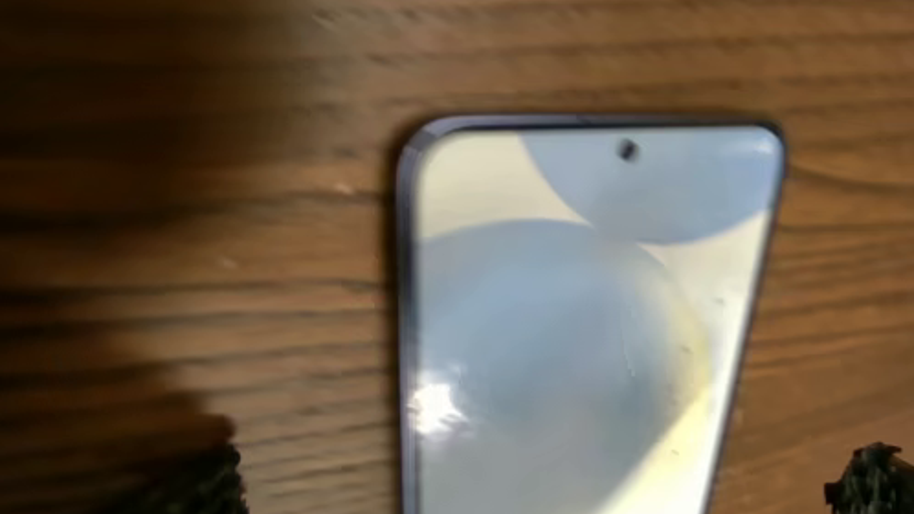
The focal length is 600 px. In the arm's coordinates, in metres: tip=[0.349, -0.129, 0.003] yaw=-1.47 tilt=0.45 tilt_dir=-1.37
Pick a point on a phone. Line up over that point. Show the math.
Phone: pixel (584, 226)
Where the gripper would land: (476, 428)
Error right in the image: about 0.020 m
Error up in the image: about 0.036 m
Image right, in the arm's axes = (cos(yaw), sin(yaw)) = (cos(-1.47), sin(-1.47)) = (0.101, -0.995)
Image up, in the arm's axes = (-sin(yaw), cos(yaw)) = (0.995, 0.101)
Move = error right * image right + error up * image up = 0.020 * (0.101, -0.995) + 0.036 * (0.995, 0.101) = (0.038, -0.016) m
Target = tip + move = (0.349, -0.129) + (0.038, -0.016) = (0.387, -0.145) m
Distance to move = sqrt(0.038^2 + (-0.016)^2) = 0.041 m
Already lined up (within 0.02 m)? 0.041 >= 0.02, so no
